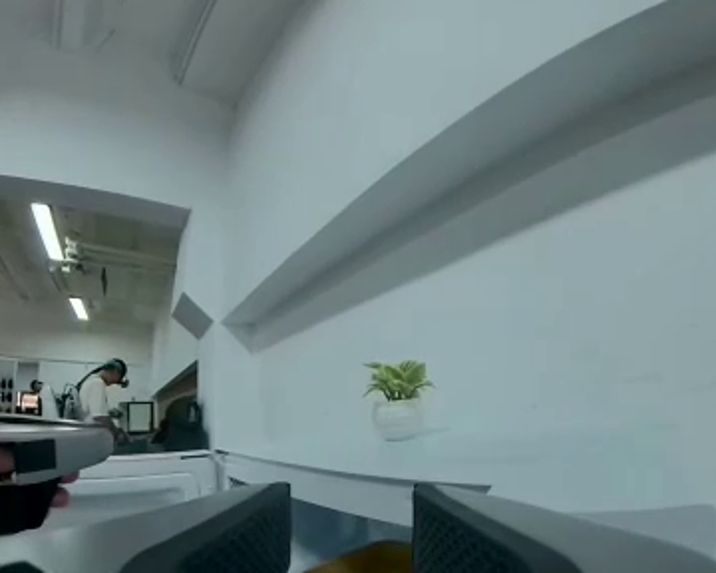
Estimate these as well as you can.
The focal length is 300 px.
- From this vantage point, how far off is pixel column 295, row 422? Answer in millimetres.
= 997
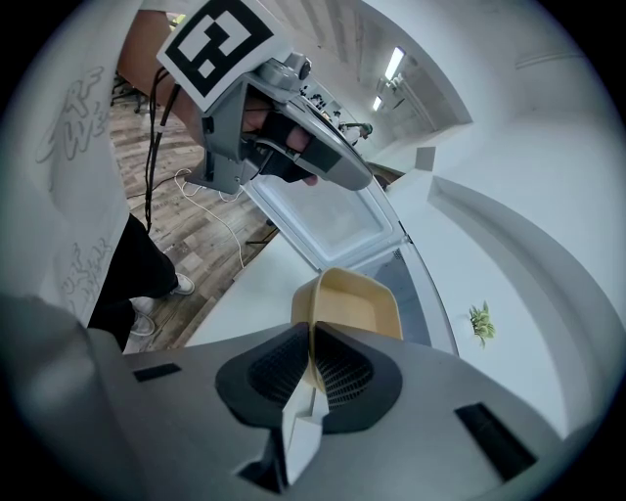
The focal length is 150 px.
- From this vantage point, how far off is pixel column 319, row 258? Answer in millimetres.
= 392
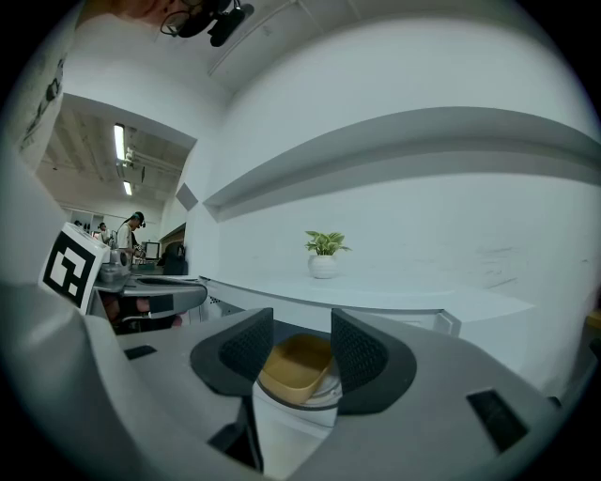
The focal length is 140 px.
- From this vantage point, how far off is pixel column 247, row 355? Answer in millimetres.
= 69
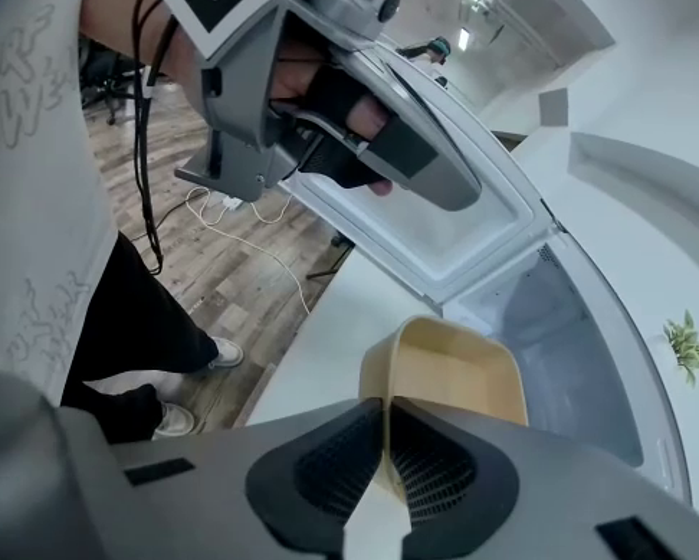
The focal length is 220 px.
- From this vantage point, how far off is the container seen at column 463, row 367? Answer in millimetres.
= 151
